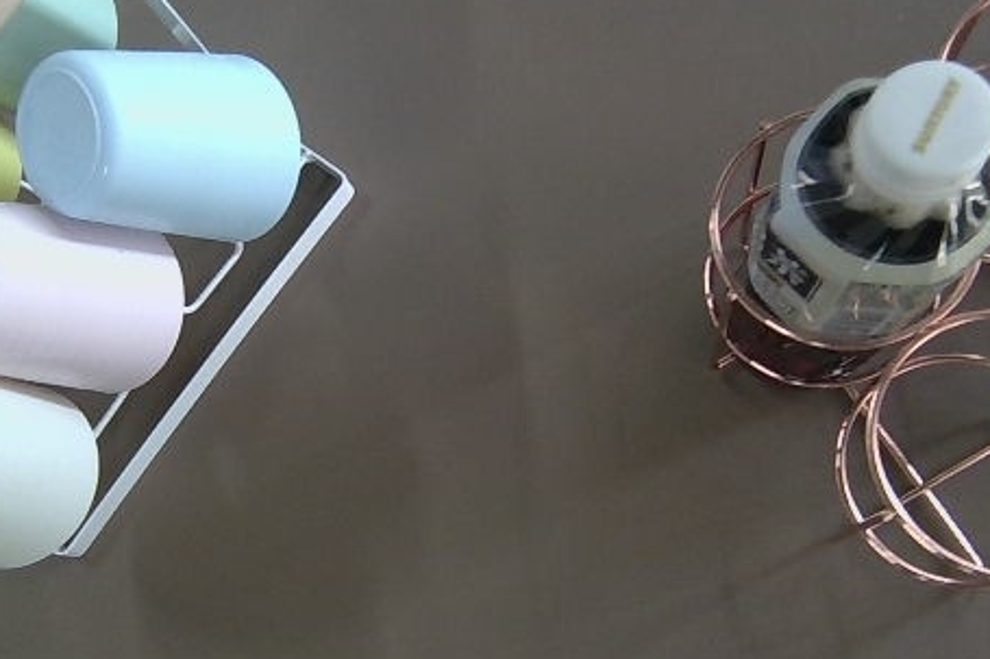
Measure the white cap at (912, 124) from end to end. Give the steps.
True size: about 3.0 cm
Opposite edges: (870, 96), (979, 168)
Apparent size = sqrt((979 - 870)^2 + (168 - 96)^2) = 131 px
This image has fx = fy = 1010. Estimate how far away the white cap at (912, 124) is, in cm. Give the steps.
Depth = focal length * true size / apparent size = 1010 * 3.0 / 131 = 23.1 cm
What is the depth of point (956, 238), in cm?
26.6
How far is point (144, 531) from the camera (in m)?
0.49
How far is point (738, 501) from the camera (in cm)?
43.6
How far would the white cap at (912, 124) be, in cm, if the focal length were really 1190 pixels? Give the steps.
Depth = focal length * true size / apparent size = 1190 * 3.0 / 131 = 27.3 cm
